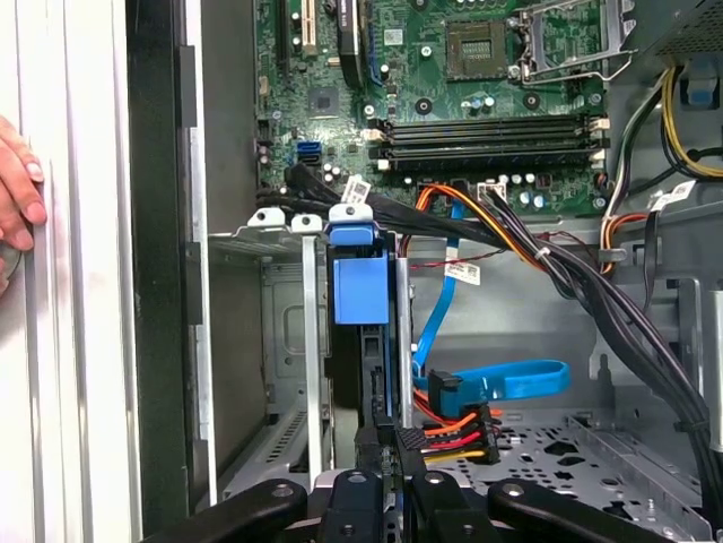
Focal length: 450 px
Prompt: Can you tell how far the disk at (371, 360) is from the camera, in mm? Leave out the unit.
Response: 184

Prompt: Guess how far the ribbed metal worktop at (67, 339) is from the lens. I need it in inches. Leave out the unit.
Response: 13.9

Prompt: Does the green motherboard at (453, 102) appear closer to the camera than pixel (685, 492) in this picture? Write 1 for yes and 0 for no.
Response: 0

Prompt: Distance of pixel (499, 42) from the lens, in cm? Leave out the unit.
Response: 31.3

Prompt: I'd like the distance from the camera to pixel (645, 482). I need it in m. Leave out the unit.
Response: 0.219

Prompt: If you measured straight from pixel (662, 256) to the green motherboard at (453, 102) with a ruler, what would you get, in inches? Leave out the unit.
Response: 6.5

